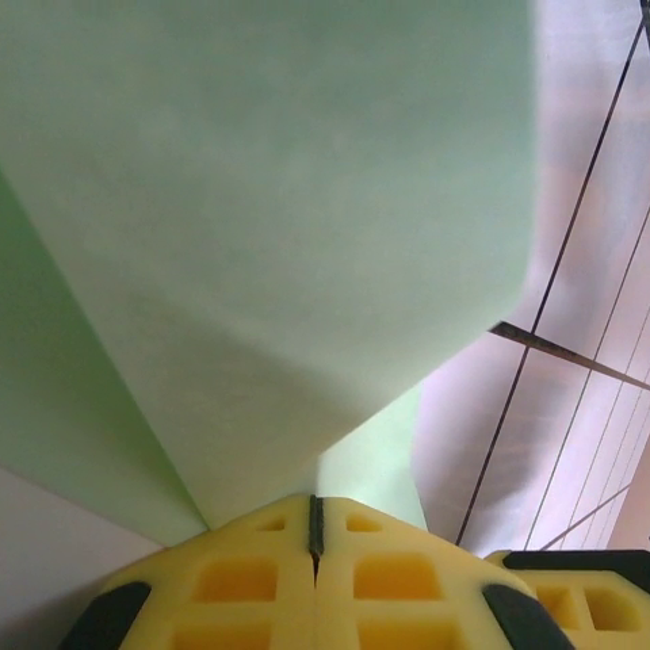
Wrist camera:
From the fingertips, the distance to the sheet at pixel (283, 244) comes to 2.0 in.
